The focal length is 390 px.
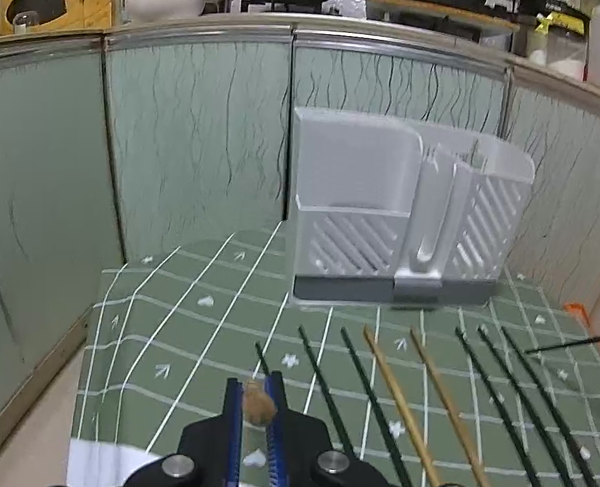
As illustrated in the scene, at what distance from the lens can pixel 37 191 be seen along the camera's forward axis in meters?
0.654

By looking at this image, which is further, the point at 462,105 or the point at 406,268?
the point at 462,105

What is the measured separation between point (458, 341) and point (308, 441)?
328 millimetres

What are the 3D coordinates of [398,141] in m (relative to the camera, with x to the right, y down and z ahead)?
(0.089, -0.092, 0.333)

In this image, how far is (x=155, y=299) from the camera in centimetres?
36.6

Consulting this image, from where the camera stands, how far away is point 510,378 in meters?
0.320

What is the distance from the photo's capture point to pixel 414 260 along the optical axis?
0.381 m

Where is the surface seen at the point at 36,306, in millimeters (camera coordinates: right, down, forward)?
(-560, 120, 684)

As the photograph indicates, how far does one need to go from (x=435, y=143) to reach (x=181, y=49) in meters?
0.623

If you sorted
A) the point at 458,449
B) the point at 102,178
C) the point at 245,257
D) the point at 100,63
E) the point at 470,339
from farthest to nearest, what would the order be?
the point at 102,178, the point at 100,63, the point at 245,257, the point at 470,339, the point at 458,449

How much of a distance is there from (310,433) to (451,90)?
2.594 feet

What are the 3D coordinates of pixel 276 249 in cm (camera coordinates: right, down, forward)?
(-2.9, 0.8, 49.0)

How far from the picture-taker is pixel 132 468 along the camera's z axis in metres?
0.211

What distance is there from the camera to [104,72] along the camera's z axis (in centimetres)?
79.6

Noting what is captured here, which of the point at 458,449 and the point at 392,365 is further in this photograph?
the point at 392,365

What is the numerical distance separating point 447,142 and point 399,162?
4.13 inches

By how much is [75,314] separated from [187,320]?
663 millimetres

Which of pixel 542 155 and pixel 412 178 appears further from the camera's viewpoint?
pixel 542 155

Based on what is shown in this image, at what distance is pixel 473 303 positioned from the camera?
16.34 inches

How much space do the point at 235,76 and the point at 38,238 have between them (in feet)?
1.763

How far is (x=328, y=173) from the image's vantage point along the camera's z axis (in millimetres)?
345

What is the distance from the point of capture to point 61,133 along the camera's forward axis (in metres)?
0.698

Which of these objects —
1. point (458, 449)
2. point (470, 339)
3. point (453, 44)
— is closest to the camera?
point (458, 449)
